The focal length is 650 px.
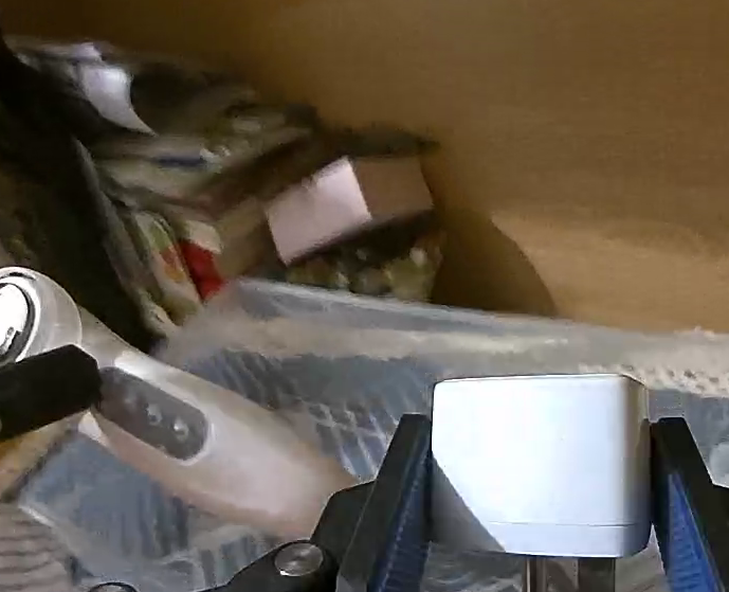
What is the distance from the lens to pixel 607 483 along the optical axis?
0.307 ft

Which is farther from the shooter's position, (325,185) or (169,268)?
(169,268)

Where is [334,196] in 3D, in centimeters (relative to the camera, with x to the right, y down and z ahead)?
(-1.7, -5.4, 35.5)

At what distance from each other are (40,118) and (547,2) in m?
0.292

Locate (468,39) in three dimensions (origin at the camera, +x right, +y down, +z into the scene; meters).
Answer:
(0.052, -0.141, 0.339)

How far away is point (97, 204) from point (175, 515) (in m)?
0.191

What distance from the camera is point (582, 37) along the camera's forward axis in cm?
30.2

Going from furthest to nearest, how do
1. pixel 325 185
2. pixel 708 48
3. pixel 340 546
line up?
pixel 325 185 > pixel 708 48 > pixel 340 546

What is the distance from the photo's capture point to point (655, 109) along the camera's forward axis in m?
0.300

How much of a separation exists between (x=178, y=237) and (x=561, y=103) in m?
0.237

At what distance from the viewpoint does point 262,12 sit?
1.332 feet

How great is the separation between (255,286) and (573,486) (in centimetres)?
25.1

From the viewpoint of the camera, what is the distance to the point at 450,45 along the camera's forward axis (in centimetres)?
34.7

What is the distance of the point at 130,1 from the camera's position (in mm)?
469

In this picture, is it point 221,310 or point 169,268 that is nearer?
point 221,310

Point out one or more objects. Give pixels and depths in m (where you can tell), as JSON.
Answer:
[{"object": "white plug adapter", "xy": [541, 462], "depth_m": 0.099}, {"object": "clear box", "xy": [715, 382]}]

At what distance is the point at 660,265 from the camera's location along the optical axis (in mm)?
344

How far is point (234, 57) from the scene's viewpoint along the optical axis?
1.443 feet
